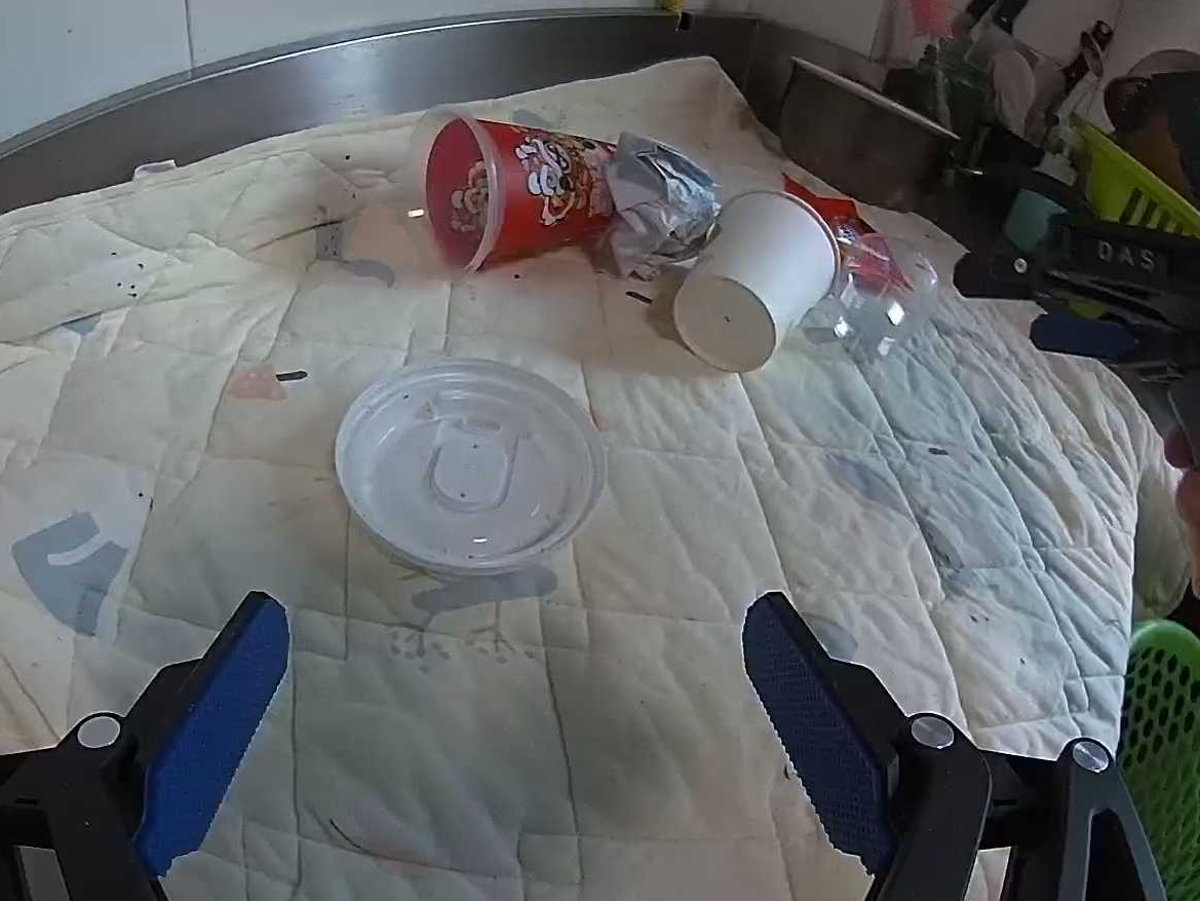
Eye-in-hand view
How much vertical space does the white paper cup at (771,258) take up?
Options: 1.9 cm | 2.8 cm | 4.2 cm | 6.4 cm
6.4 cm
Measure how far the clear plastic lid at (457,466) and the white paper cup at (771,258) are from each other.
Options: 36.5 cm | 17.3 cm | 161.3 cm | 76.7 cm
17.3 cm
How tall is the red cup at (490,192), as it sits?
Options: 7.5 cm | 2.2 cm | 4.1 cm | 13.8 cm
7.5 cm
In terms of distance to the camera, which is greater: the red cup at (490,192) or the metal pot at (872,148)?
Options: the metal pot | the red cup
the metal pot
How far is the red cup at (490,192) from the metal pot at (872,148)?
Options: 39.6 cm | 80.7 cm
39.6 cm
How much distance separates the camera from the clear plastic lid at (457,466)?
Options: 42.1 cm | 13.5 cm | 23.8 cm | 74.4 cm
23.8 cm
